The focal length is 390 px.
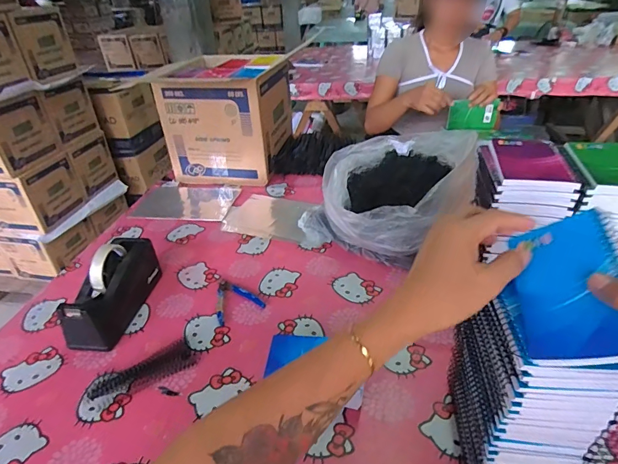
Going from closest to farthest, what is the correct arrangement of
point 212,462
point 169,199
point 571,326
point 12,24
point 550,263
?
1. point 212,462
2. point 571,326
3. point 550,263
4. point 169,199
5. point 12,24

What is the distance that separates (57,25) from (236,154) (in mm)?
1776

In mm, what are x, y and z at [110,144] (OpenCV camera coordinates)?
(-1242, -547, 2433)

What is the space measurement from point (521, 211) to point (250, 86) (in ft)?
2.385

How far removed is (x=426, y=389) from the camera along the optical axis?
550 millimetres

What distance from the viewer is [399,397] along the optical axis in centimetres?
54.2

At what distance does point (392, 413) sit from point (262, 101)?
811 millimetres

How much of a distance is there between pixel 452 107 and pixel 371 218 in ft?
1.994

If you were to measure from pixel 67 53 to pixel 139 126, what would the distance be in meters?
0.535

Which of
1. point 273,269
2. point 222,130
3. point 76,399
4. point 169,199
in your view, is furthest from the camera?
point 169,199

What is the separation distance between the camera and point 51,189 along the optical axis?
1.963m

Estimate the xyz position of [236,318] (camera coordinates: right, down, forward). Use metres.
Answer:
(-0.127, 0.152, 0.685)

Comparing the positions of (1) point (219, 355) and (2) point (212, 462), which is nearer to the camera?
(2) point (212, 462)

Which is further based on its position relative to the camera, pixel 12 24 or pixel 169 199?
pixel 12 24

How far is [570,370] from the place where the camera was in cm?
30.7

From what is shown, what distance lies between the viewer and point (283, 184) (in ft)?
3.667

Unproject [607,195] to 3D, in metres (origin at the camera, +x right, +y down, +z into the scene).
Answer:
(0.343, -0.041, 0.446)

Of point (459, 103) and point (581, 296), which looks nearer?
point (581, 296)

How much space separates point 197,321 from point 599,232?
1.937 ft

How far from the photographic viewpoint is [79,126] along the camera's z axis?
2.235m

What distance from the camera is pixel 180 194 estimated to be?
1.183 metres

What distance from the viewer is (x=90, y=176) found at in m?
2.236

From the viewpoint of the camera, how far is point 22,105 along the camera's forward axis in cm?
188.1
